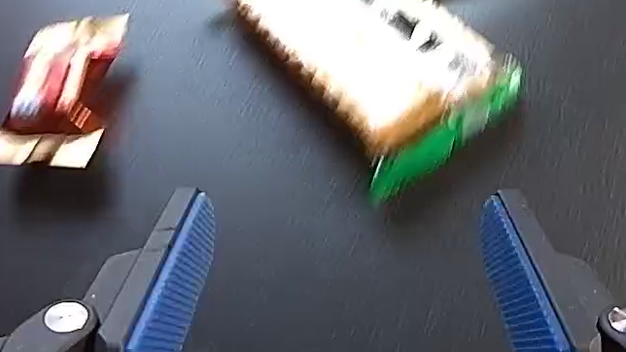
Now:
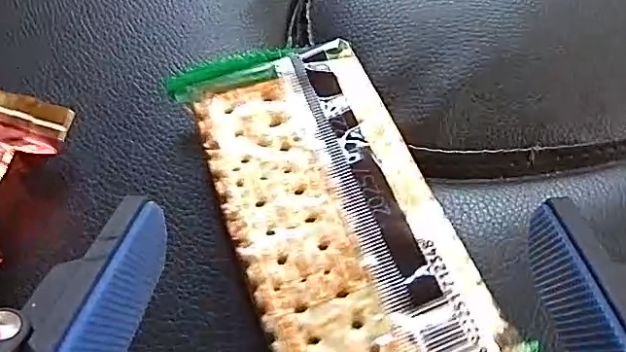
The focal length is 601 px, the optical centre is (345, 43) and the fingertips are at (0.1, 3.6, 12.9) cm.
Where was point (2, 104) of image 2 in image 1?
[62, 33]
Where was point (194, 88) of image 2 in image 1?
out of view
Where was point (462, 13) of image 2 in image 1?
out of view
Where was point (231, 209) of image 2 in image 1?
[274, 38]
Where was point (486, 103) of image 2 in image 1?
out of view
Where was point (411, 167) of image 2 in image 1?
out of view
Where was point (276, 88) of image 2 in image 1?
out of view
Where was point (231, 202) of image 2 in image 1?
[272, 33]
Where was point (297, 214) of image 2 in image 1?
[322, 29]
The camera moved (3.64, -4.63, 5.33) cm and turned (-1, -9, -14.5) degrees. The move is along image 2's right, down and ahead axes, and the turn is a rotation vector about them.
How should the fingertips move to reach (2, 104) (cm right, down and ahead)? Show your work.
In image 1: (62, 33)
Lens distortion: too large to triangulate
Depth ≈ 15.6 cm
Right of the camera ≈ -10.1 cm
Down from the camera ≈ 1.8 cm
Offset = (right, down, depth) − fingertips = (-10.1, 1.8, 15.6) − (0.1, 3.6, 12.9) = (-10.2, -1.8, 2.7) cm
Is that point where the fingertips would close? no
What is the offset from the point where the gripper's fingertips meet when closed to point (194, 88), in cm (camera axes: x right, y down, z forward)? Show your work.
In image 1: out of view, so can't triangulate
Depth ≈ 15.6 cm
Right of the camera = (x − centre x) × depth / focal length = (194 − 345) × 15.6 / 601 = -3.9 cm
Down from the camera = (y − centre y) × depth / focal length = (88 − 43) × 15.6 / 601 = 1.2 cm
Offset = (right, down, depth) − fingertips = (-3.9, 1.2, 15.6) − (0.1, 3.6, 12.9) = (-4.0, -2.4, 2.7) cm
Is that point where the fingertips would close? no
